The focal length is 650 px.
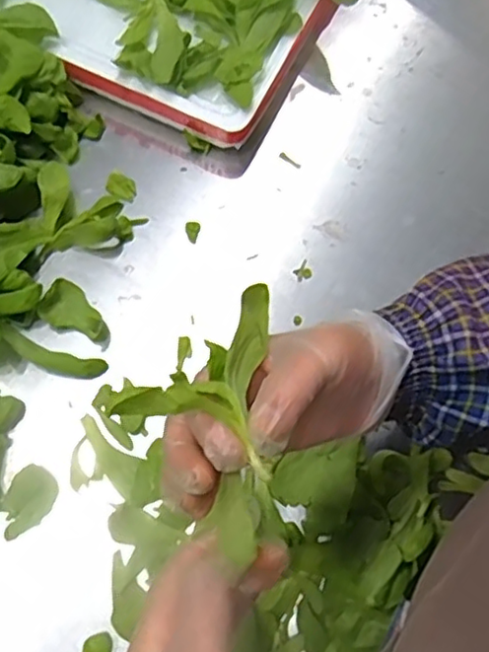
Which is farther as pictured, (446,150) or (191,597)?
(446,150)

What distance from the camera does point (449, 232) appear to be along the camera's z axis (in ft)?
1.833

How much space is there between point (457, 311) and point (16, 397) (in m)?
0.349

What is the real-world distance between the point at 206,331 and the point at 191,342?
0.015m

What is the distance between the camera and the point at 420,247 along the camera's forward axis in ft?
1.823

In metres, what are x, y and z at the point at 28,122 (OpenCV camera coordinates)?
(-0.178, -0.168, 0.523)

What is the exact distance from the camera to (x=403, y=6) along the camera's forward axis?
618 millimetres

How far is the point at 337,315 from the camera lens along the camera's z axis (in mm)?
538

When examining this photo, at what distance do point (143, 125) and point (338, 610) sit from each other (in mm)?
435

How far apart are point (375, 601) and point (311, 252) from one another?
270mm

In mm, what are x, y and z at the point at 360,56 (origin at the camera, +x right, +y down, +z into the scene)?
(108, -252, 601)

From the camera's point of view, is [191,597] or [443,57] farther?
[443,57]

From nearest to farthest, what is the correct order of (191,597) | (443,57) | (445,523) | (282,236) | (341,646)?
1. (191,597)
2. (341,646)
3. (445,523)
4. (282,236)
5. (443,57)

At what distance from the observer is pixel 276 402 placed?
0.963 ft

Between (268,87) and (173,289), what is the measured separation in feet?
0.636

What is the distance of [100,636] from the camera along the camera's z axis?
45.4 centimetres

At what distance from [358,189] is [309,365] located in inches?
11.90

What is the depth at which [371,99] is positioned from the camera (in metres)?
0.589

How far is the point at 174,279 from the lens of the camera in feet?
1.776

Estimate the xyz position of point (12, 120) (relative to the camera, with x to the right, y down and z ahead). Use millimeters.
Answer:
(-191, -169, 523)

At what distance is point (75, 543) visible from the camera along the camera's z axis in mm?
476

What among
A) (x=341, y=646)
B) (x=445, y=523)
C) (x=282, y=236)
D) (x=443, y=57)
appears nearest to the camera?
(x=341, y=646)

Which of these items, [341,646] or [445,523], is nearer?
[341,646]
